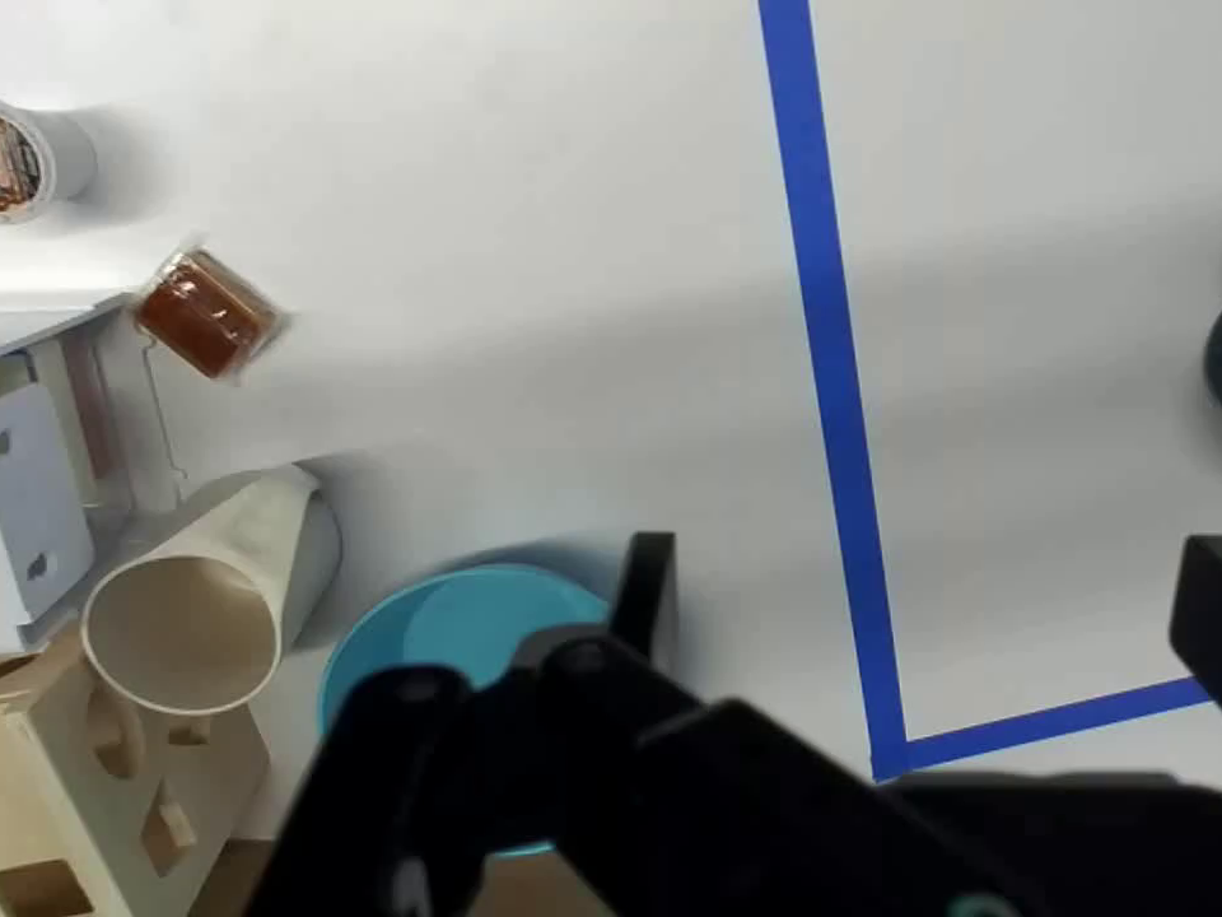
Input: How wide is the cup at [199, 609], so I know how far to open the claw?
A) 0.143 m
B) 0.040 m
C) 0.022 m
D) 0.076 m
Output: D) 0.076 m
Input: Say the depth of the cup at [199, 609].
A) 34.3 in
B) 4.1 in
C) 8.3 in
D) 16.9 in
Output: D) 16.9 in
